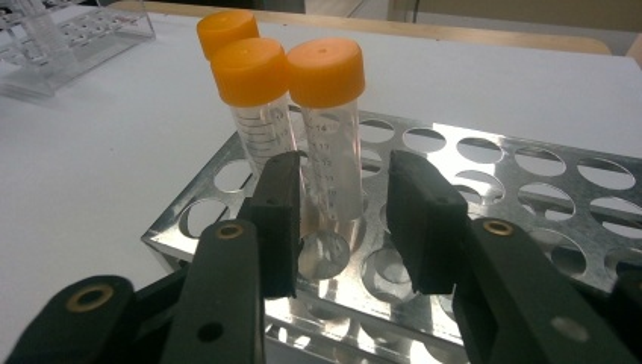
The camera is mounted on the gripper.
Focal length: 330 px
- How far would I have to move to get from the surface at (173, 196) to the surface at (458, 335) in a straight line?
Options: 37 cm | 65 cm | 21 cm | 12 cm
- 21 cm
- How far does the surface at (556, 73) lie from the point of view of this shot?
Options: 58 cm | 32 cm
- 32 cm
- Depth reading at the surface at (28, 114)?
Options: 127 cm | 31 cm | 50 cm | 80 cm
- 31 cm
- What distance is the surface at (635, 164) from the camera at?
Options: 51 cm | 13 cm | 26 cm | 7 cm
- 13 cm
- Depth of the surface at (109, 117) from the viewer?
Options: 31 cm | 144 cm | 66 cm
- 31 cm
